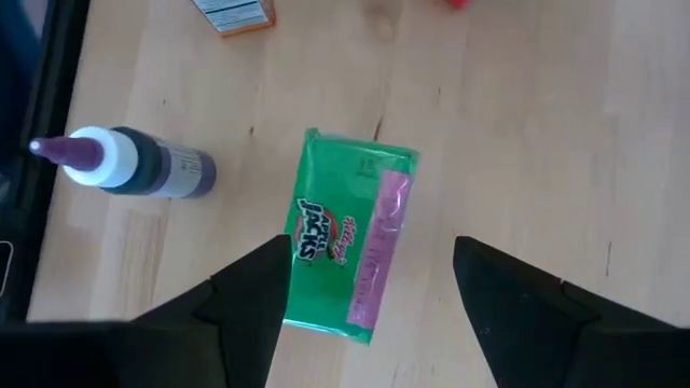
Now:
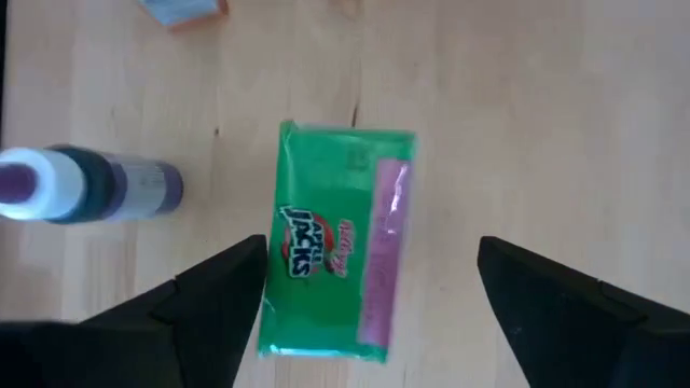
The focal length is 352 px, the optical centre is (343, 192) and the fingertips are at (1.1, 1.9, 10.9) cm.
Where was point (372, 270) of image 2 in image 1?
[366, 261]
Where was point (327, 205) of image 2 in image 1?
[336, 202]
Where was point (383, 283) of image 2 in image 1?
[375, 274]
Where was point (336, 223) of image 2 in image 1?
[342, 218]
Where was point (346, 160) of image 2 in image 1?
[357, 167]
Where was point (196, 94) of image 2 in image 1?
[238, 95]
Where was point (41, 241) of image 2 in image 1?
[89, 206]
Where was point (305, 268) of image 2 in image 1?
[311, 252]
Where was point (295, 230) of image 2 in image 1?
[307, 219]
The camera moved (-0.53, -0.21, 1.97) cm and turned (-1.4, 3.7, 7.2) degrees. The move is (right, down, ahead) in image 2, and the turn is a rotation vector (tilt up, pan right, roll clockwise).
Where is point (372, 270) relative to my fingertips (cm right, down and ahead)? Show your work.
Match in image 1: (366, 261)
Lens distortion: small
Corrected for the turn = (366, 261) rotated by (1.4, -3.7, -7.2) degrees = (351, 250)
Disparity in x = 351 - 372 = -21 px
Pixels from centre = 351 - 343 = 8 px
Depth = (focal length * move right - pixels from centre * move ahead) / disparity = (352 * (-0.53) - 8 * 1.97) / (-21) = (-186.56 - 15.76) / (-21) = -202.32 / (-21) = 9.6 cm
Right of the camera = (x - centre x) * depth / focal length = (372 - 343) * 9.6 / 352 = 0.8 cm
Down from the camera = (y - centre y) * depth / focal length = (270 - 192) * 9.6 / 352 = 2.1 cm
Offset = (right, down, depth) - fingertips = (0.8, 2.1, 9.6) - (1.1, 1.9, 10.9) = (-0.3, 0.2, -1.3) cm
Would the fingertips close on that exact spot? yes
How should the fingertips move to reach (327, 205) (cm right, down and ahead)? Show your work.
Match in image 1: (336, 202)
Lens distortion: small
Corrected for the turn = (336, 202) rotated by (1.4, -3.7, -7.2) degrees = (314, 196)
Disparity in x = 314 - 327 = -13 px
Pixels from centre = 314 - 343 = -29 px
Depth = (focal length * move right - pixels from centre * move ahead) / disparity = (352 * (-0.53) - (-29) * 1.97) / (-13) = (-186.56 - (-57.13)) / (-13) = -129.43 / (-13) = 10.0 cm
Right of the camera = (x - centre x) * depth / focal length = (327 - 343) * 10.0 / 352 = -0.5 cm
Down from the camera = (y - centre y) * depth / focal length = (205 - 192) * 10.0 / 352 = 0.4 cm
Offset = (right, down, depth) - fingertips = (-0.5, 0.4, 10.0) - (1.1, 1.9, 10.9) = (-1.6, -1.5, -0.9) cm
Would the fingertips close on that exact spot? maybe
